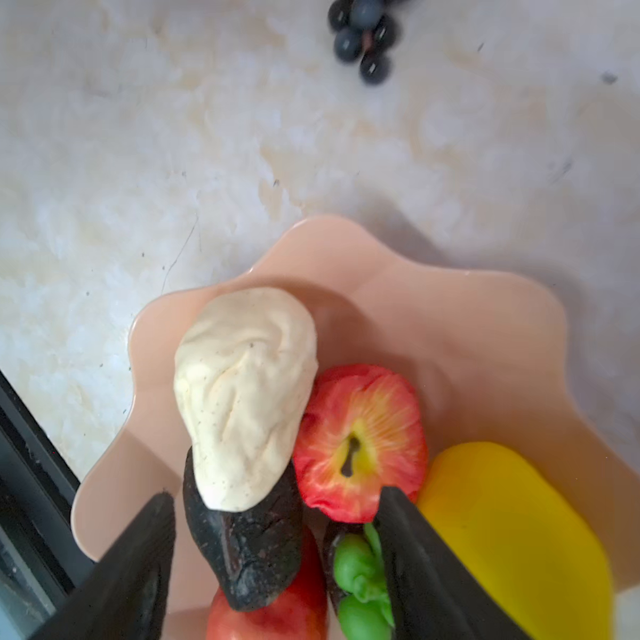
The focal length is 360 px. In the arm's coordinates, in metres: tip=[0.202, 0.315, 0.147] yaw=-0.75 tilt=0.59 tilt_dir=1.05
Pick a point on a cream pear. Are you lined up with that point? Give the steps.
Cream pear: at (248, 393)
Going straight down, the gripper lands at: (288, 455)
Offset right in the image ≈ -0.015 m
Offset up in the image ≈ 0.023 m
Image right, in the arm's axes = (cos(yaw), sin(yaw)) = (cos(-0.75), sin(-0.75)) = (0.732, -0.682)
Image up, in the arm's axes = (-sin(yaw), cos(yaw)) = (0.682, 0.732)
Move = offset right × image right + offset up × image up = -0.015 × (0.732, -0.682) + 0.023 × (0.682, 0.732) = (0.005, 0.027) m
Target = tip + move = (0.202, 0.315) + (0.005, 0.027) = (0.207, 0.342) m
Distance to move = √(0.005² + 0.027²) = 0.027 m
Lined up (within 0.02 m)? 0.027 ≥ 0.02, so no
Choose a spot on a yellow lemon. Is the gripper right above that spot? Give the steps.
Yellow lemon: at (514, 532)
Going straight down, the gripper lands at: (288, 455)
Offset right in the image ≈ 0.080 m
Offset up in the image ≈ -0.023 m
Image right, in the arm's axes = (cos(yaw), sin(yaw)) = (cos(-0.75), sin(-0.75)) = (0.732, -0.682)
Image up, in the arm's axes = (-sin(yaw), cos(yaw)) = (0.682, 0.732)
Move = offset right × image right + offset up × image up = 0.080 × (0.732, -0.682) + (-0.023) × (0.682, 0.732) = (0.043, -0.071) m
Target = tip + move = (0.202, 0.315) + (0.043, -0.071) = (0.245, 0.244) m
Distance to move = √(0.043² + (-0.071)²) = 0.083 m
Lined up (within 0.02 m)? 0.083 ≥ 0.02, so no
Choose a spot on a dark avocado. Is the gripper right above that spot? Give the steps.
Dark avocado: at (248, 537)
Going straight down, the gripper lands at: (288, 455)
Offset right in the image ≈ -0.018 m
Offset up in the image ≈ -0.035 m
Image right, in the arm's axes = (cos(yaw), sin(yaw)) = (cos(-0.75), sin(-0.75)) = (0.732, -0.682)
Image up, in the arm's axes = (-sin(yaw), cos(yaw)) = (0.682, 0.732)
Move = offset right × image right + offset up × image up = -0.018 × (0.732, -0.682) + (-0.035) × (0.682, 0.732) = (-0.037, -0.013) m
Target = tip + move = (0.202, 0.315) + (-0.037, -0.013) = (0.165, 0.302) m
Distance to move = √((-0.037)² + (-0.013)²) = 0.039 m
Lined up (within 0.02 m)? 0.039 ≥ 0.02, so no
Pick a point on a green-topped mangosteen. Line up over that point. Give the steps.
Green-topped mangosteen: at (357, 576)
Going straight down, the gripper lands at: (288, 455)
Offset right in the image ≈ 0.026 m
Offset up in the image ≈ -0.053 m
Image right, in the arm's axes = (cos(yaw), sin(yaw)) = (cos(-0.75), sin(-0.75)) = (0.732, -0.682)
Image up, in the arm's axes = (-sin(yaw), cos(yaw)) = (0.682, 0.732)
Move = offset right × image right + offset up × image up = 0.026 × (0.732, -0.682) + (-0.053) × (0.682, 0.732) = (-0.017, -0.057) m
Target = tip + move = (0.202, 0.315) + (-0.017, -0.057) = (0.185, 0.258) m
Distance to move = √((-0.017)² + (-0.057)²) = 0.059 m
Lined up to begin with (within 0.02 m)? 0.059 ≥ 0.02, so no
